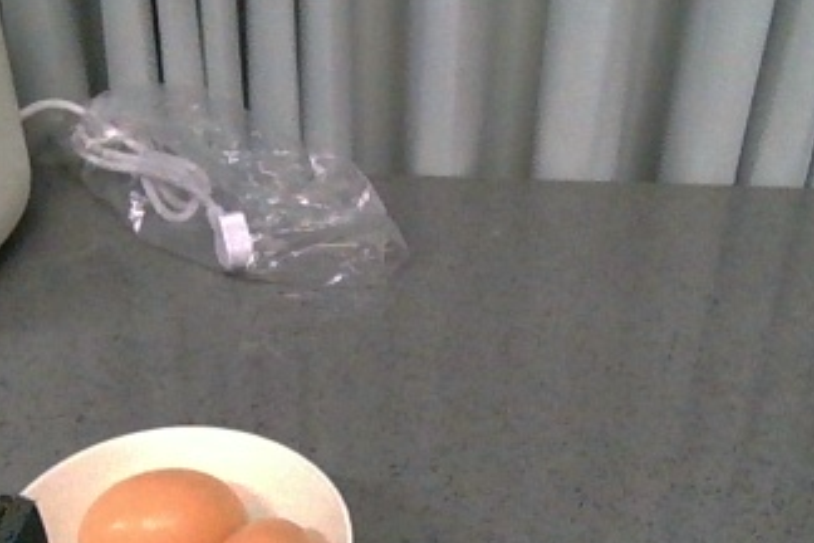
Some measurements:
How far must you still advance to be level with the bowl at pixel (275,478)? Reply in plain English.
The approach depth from the fingertips to the bowl at pixel (275,478) is about 8.3 inches.
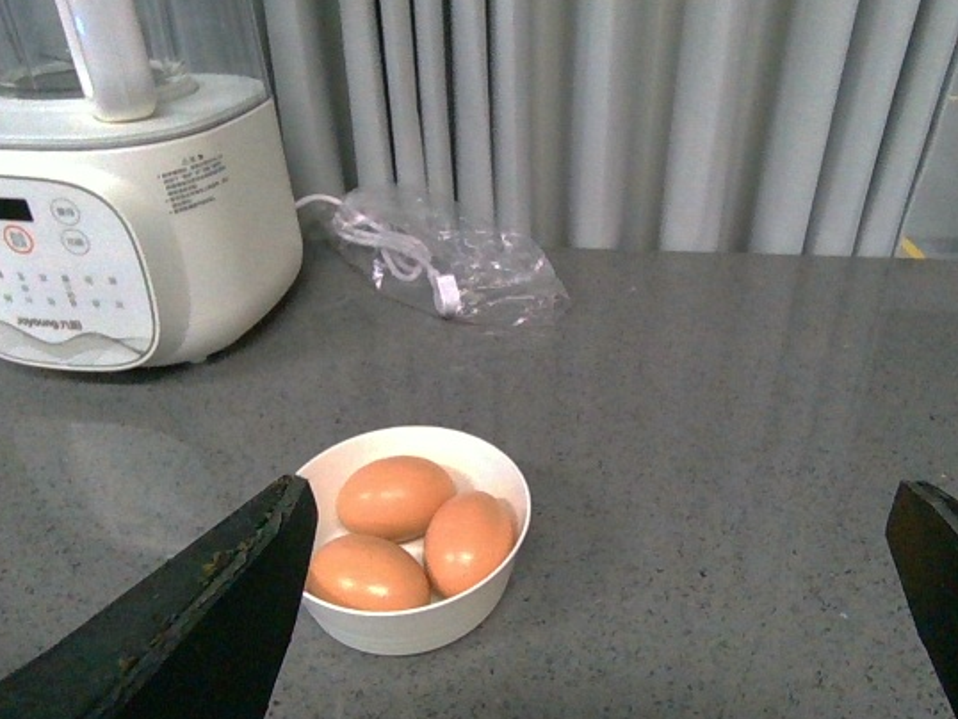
How far must you still advance to be level with the egg at pixel (390,499)? Reply in plain English.
The approach depth from the fingertips to the egg at pixel (390,499) is about 7.2 inches.
